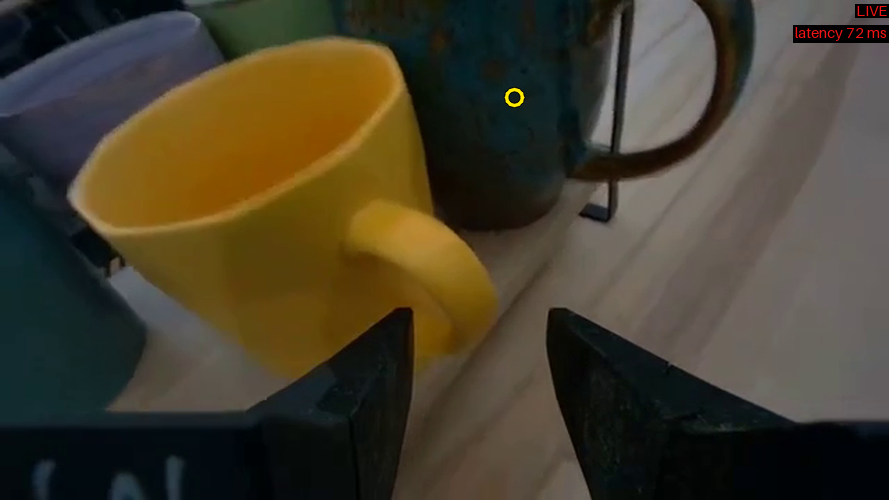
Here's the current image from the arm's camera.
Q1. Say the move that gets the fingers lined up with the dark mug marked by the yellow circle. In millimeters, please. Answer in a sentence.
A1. It needs 11 millimeters to the right and 53 millimeters up.

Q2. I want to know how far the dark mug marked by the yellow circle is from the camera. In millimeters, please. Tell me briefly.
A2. Looks like 140 millimeters.

